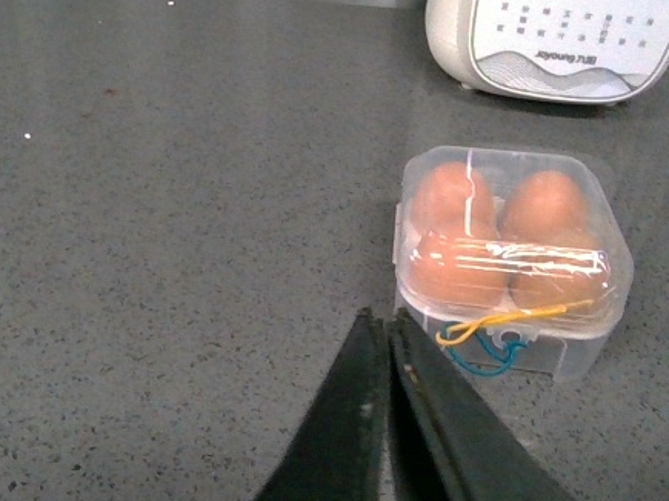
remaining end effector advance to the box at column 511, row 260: 13.5 centimeters
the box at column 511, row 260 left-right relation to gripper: right
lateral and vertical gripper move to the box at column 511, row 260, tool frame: 7.1 centimeters right, then 8.2 centimeters down
